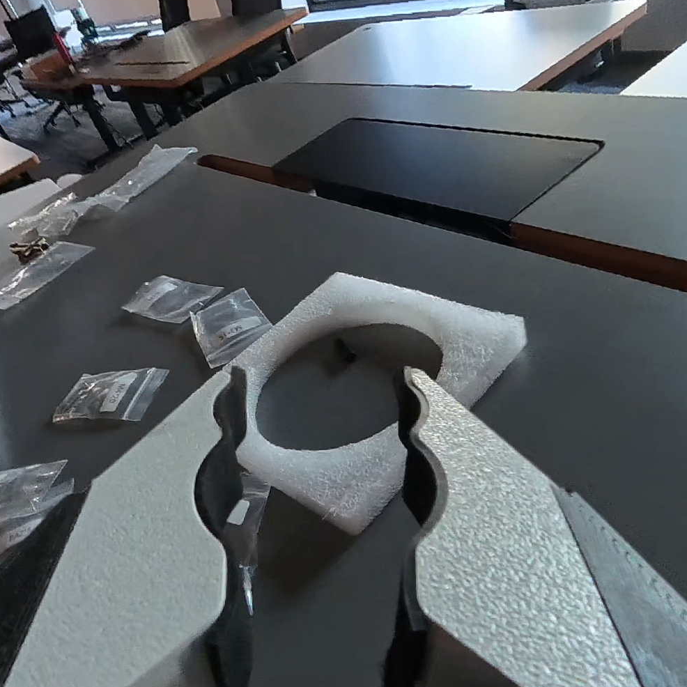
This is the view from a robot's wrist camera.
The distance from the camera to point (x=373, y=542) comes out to nineteen centimetres.
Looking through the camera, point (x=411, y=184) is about forty-one centimetres away.
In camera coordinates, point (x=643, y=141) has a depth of thirty-six centimetres.
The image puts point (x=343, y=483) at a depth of twenty centimetres.
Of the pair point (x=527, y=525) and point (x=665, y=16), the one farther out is point (x=665, y=16).
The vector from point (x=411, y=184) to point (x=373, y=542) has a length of twenty-eight centimetres.
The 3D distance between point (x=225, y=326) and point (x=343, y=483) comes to fifteen centimetres.
